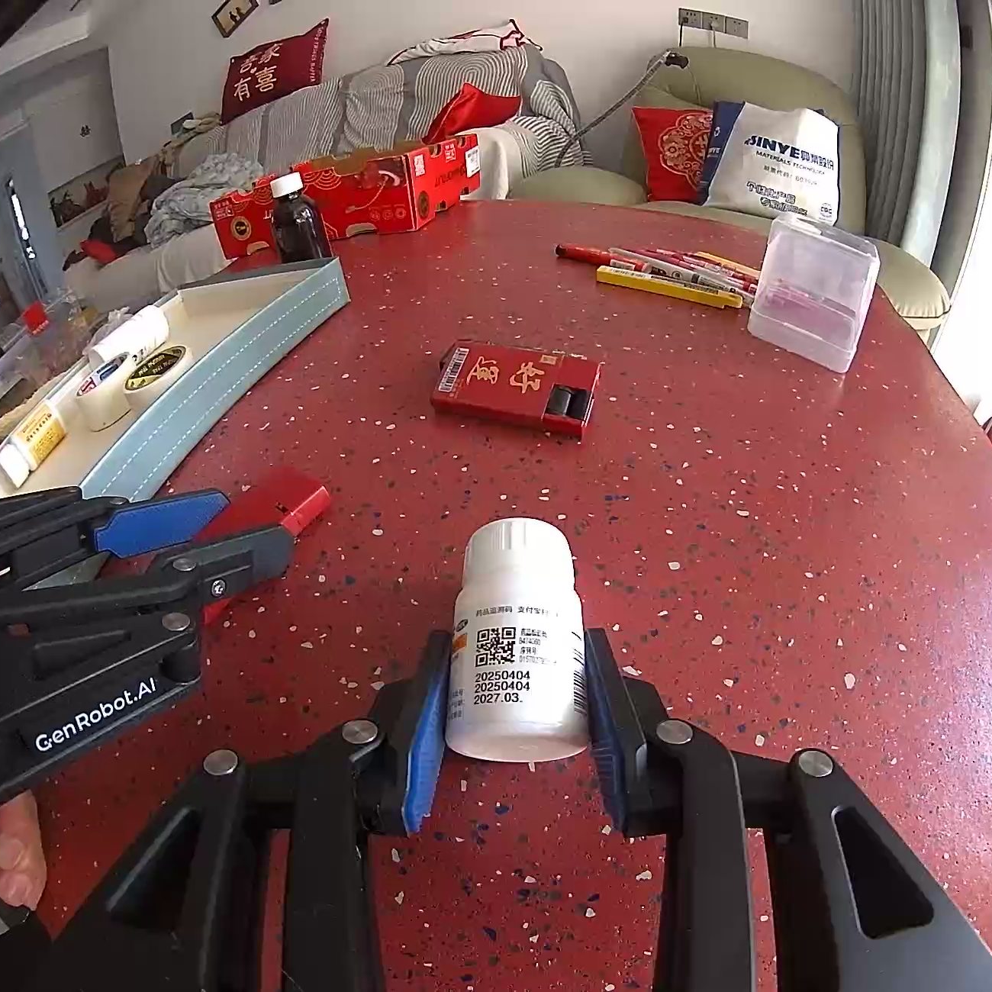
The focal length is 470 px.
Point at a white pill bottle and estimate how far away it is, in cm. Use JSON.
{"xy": [520, 648], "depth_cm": 9.6}
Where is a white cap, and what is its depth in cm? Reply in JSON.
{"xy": [533, 545], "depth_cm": 11.5}
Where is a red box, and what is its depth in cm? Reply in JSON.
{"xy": [528, 387], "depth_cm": 18.7}
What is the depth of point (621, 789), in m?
0.07
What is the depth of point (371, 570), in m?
0.15
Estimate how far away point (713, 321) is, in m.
0.26
